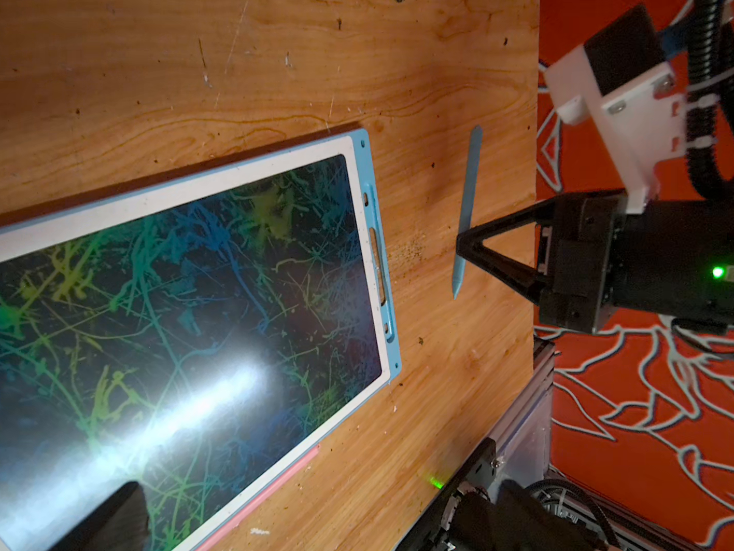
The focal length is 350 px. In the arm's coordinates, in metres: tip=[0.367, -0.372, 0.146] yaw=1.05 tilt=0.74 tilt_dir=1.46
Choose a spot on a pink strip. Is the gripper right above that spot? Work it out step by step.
Pink strip: pixel (247, 511)
Spot straight below the gripper: (174, 369)
Error right in the image ≈ 0.040 m
Error up in the image ≈ -0.106 m
Image right, in the arm's axes = (cos(yaw), sin(yaw)) = (cos(1.05), sin(1.05)) = (0.498, 0.867)
Image up, in the arm's axes = (-sin(yaw), cos(yaw)) = (-0.867, 0.498)
Move = error right * image right + error up * image up = 0.040 * (0.498, 0.867) + (-0.106) * (-0.867, 0.498) = (0.112, -0.018) m
Target = tip + move = (0.367, -0.372) + (0.112, -0.018) = (0.479, -0.390) m
Length of the move = sqrt(0.112^2 + (-0.018)^2) = 0.113 m
Lined up (within 0.02 m)? 0.113 >= 0.02, so no
